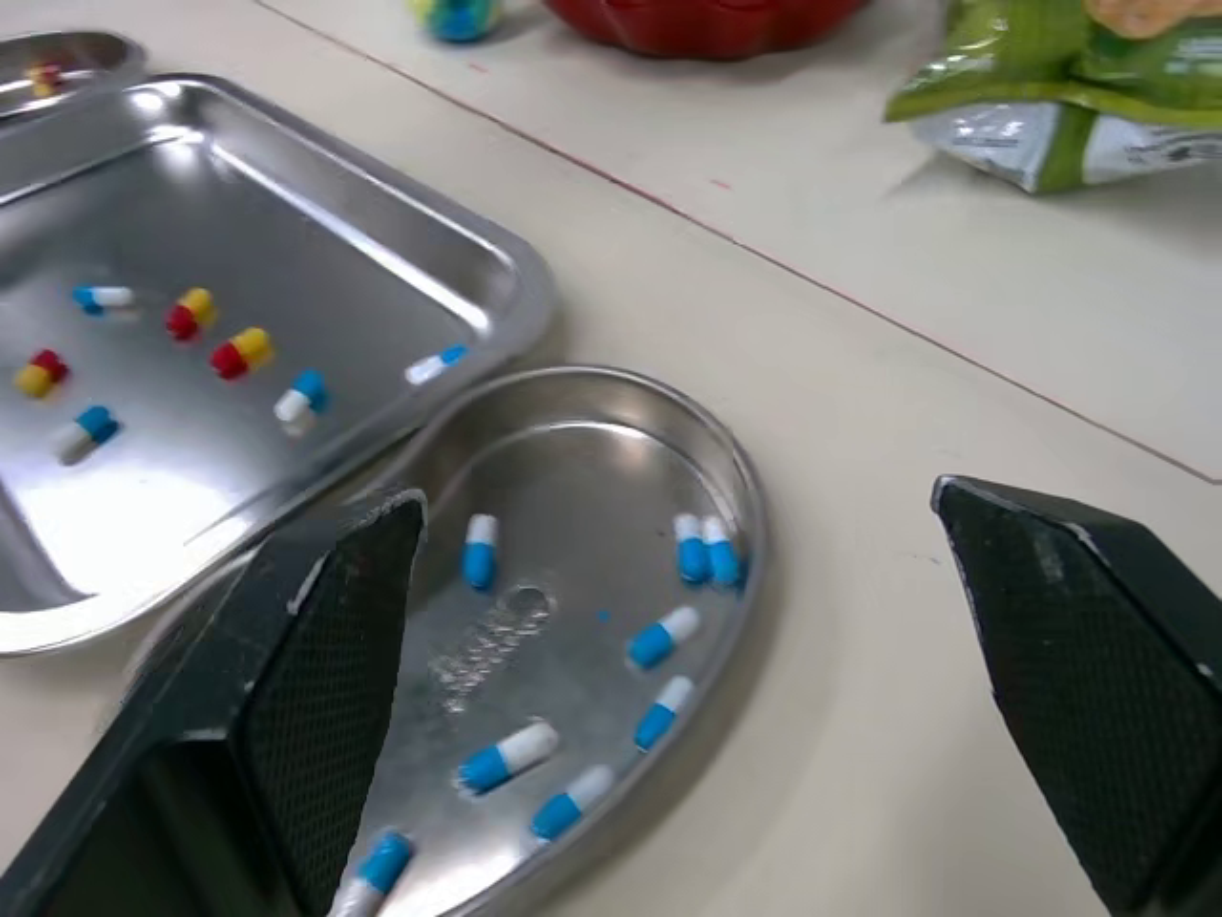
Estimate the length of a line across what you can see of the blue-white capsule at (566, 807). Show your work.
Physical size ≈ 2.1 cm
Edge pixels: (536, 835), (610, 768)
Apparent size = √((610 - 536)² + (835 - 768)²) = 100 px
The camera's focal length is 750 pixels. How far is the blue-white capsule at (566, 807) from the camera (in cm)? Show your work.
Distance = focal length · physical size / apparent size = 750 · 2.1 / 100 = 15.8 cm
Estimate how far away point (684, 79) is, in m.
0.411
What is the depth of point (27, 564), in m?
0.213
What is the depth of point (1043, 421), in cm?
24.1
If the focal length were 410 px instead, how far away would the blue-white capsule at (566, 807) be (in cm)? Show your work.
Distance = focal length · physical size / apparent size = 410 · 2.1 / 100 = 8.6 cm
